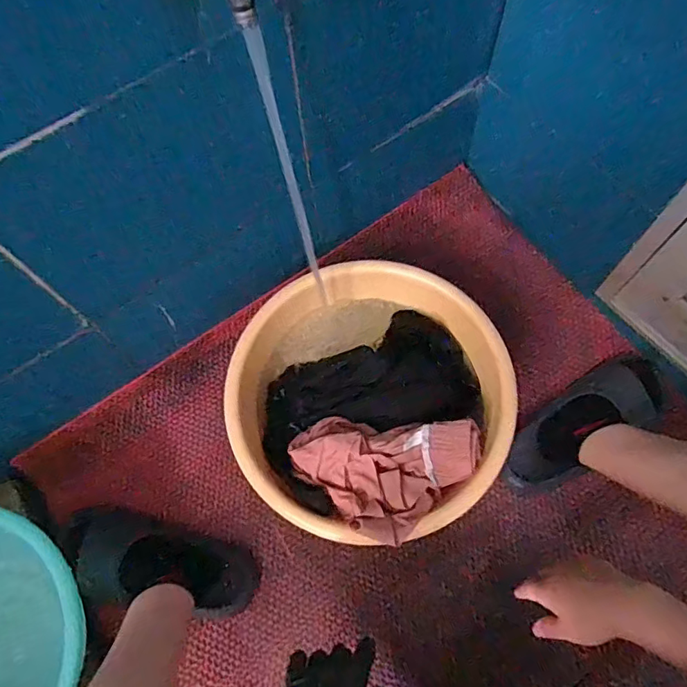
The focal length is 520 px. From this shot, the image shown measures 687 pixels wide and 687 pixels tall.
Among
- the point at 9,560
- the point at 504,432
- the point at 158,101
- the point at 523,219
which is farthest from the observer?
the point at 523,219

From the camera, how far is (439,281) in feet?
2.334

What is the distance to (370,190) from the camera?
836mm

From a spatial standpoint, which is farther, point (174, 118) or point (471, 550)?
point (471, 550)

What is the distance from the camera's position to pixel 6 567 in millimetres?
708

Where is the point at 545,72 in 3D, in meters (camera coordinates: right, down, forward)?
(0.263, -0.353, 0.674)

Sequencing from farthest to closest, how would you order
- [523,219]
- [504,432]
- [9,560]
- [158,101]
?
[523,219], [9,560], [504,432], [158,101]

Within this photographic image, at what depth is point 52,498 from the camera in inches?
28.02

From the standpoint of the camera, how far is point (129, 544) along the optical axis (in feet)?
2.372

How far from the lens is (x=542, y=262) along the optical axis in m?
0.844

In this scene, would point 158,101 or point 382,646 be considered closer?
point 158,101

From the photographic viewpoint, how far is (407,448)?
0.638 m

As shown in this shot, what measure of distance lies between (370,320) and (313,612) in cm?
41.5

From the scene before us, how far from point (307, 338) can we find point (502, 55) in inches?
18.73

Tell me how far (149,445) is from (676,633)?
658mm

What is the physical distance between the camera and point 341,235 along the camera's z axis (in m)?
0.833

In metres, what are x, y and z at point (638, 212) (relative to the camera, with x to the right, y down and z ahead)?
(0.392, -0.175, 0.689)

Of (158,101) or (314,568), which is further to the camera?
(314,568)

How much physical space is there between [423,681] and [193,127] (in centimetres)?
74.2

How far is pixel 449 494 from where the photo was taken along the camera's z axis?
0.632m

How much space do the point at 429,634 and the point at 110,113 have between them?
74.3 centimetres

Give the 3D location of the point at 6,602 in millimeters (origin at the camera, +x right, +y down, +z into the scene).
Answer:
(-455, 349, 699)

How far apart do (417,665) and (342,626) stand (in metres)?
0.108
